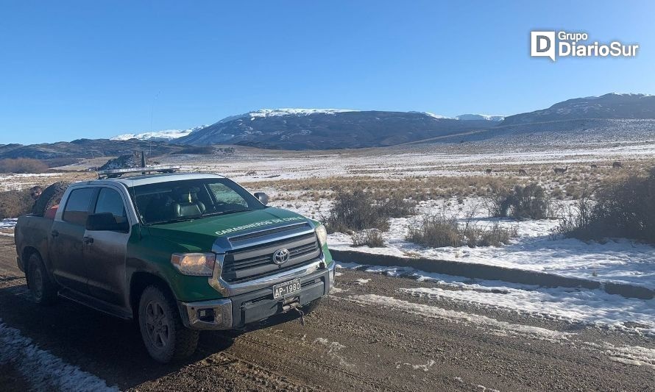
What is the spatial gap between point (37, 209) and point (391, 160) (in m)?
64.6

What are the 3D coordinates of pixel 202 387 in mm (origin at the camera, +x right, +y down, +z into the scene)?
(-1137, 1741, 4594)

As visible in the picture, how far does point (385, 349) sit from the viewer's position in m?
5.20

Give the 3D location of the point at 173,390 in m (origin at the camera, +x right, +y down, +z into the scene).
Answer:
(-1.39, 1.75, 4.58)

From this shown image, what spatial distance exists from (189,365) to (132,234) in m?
1.46

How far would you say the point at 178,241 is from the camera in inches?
193

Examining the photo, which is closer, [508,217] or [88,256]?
[88,256]

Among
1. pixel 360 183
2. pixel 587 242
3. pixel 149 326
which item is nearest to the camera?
pixel 149 326

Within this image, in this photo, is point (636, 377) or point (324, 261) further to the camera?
point (324, 261)

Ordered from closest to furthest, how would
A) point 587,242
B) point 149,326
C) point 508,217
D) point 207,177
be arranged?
point 149,326 < point 207,177 < point 587,242 < point 508,217

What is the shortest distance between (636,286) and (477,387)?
3.50m

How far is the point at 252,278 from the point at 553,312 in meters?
3.68

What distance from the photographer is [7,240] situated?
1410cm

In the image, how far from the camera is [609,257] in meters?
8.80

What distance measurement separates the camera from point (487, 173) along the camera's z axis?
3653cm

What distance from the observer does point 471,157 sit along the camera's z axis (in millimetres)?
69375

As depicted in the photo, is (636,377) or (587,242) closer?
(636,377)

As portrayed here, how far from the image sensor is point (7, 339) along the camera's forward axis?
615 cm

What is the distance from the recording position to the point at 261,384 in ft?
15.1

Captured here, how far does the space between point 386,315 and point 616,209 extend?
653cm

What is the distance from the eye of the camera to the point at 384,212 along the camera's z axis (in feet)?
51.7

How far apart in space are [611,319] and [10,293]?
8.71 metres

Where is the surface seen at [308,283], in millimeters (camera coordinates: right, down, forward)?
(-197, 919, 5320)
